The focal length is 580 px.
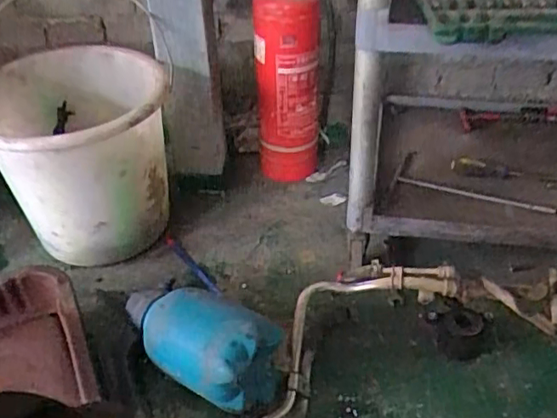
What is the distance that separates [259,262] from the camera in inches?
42.28

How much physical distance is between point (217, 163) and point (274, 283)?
27.7 centimetres

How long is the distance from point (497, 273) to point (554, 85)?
0.669m

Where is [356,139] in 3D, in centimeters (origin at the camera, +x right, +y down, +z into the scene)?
(13.4, -11.9, 98.3)

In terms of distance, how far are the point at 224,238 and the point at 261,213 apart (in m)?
0.096

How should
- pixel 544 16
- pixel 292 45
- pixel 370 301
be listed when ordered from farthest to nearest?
pixel 292 45
pixel 370 301
pixel 544 16

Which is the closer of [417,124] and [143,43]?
[143,43]

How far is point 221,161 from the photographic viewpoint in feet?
3.724

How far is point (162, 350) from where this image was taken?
81.0cm

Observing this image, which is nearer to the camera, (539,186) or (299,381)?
(299,381)

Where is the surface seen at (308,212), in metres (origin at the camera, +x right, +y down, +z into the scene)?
(0.060, 0.007, 1.154)

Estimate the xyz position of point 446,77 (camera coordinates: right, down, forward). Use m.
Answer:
(0.390, -0.306, 1.326)

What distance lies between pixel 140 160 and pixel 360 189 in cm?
36.9

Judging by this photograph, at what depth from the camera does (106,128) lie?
0.804m

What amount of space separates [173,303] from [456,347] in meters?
0.445

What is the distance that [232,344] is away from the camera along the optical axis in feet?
2.402

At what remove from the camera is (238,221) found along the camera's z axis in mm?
1140

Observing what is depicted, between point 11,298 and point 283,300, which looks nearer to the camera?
point 11,298

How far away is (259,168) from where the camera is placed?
49.88 inches

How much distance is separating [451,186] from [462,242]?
0.323 ft

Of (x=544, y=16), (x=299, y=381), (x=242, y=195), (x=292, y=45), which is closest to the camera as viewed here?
(x=544, y=16)

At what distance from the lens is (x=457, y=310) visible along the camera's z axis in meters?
0.889

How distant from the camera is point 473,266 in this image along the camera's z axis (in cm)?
100.7
